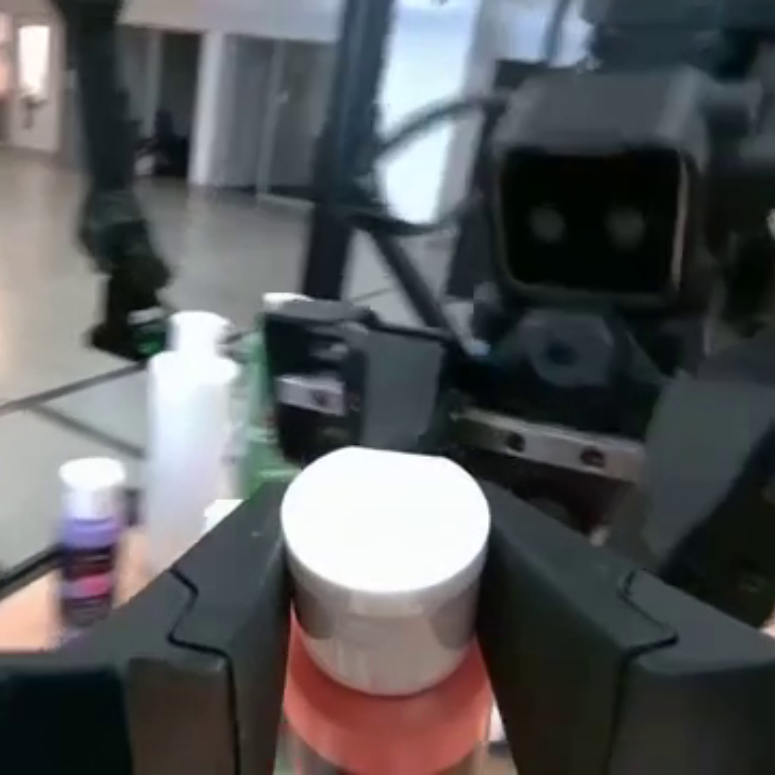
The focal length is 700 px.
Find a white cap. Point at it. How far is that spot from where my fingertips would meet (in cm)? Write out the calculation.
Where the fingertips would meet: at (372, 509), depth ≈ 10.9 cm
White cap: at (384, 509), depth ≈ 9.5 cm
Ahead = object depth − fingertip depth = 9.5 − 10.9 = -1.4 cm
Right of the fingertips ≈ 0.0 cm
Down from the fingertips ≈ -0.2 cm
Distance = √(ahead² + right² + down²) = √((-1.4)² + 0.0² + (-0.2)²) = 1.4 cm
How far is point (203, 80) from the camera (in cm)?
490.2
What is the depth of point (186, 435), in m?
0.401
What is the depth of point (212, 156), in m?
5.052
